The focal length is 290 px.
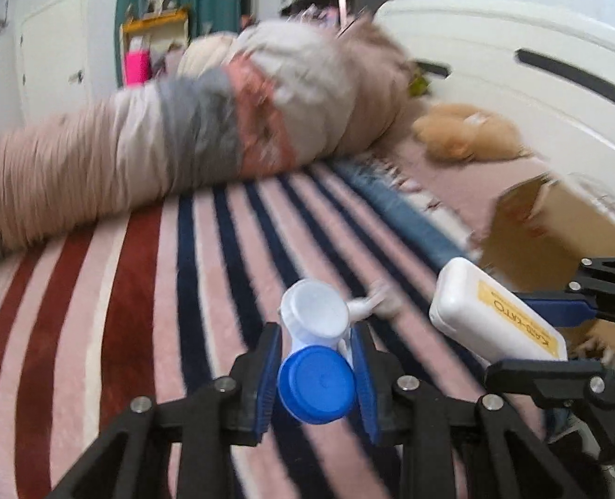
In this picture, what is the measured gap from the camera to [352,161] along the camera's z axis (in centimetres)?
70.2

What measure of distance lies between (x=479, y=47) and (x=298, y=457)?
46.03 inches

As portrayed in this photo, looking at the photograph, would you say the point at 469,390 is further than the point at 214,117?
No

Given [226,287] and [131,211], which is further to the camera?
[131,211]

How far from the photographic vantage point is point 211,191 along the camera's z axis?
0.568 m

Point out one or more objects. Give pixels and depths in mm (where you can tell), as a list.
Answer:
- white headboard [550,62]
- cardboard box [550,239]: 172 mm
- plush toy [471,132]: 503 mm
- striped blanket [131,304]: 321 mm

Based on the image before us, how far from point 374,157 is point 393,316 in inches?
20.26

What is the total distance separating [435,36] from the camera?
82.5cm

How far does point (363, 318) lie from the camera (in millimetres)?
316

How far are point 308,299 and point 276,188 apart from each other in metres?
0.485

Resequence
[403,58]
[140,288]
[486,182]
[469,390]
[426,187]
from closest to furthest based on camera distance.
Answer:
[469,390], [140,288], [486,182], [426,187], [403,58]

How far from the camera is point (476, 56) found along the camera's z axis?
694 mm

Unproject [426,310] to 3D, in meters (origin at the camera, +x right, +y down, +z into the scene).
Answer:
(0.147, 0.075, 0.328)

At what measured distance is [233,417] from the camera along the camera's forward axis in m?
0.067

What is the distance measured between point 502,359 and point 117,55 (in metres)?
3.122

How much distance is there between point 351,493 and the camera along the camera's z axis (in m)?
0.168

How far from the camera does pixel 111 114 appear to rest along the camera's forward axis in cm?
40.0

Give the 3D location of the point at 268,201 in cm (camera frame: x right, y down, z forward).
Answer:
(-7.4, -9.3, 53.9)
